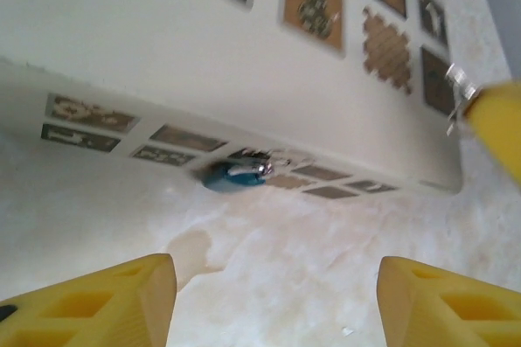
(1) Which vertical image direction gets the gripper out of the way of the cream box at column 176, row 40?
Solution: down
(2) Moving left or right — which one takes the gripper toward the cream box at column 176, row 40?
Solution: left
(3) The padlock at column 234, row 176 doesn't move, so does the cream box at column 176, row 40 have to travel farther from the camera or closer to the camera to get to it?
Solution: farther
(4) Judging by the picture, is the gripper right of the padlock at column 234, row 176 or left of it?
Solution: right
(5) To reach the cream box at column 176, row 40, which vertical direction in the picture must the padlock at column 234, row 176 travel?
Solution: up
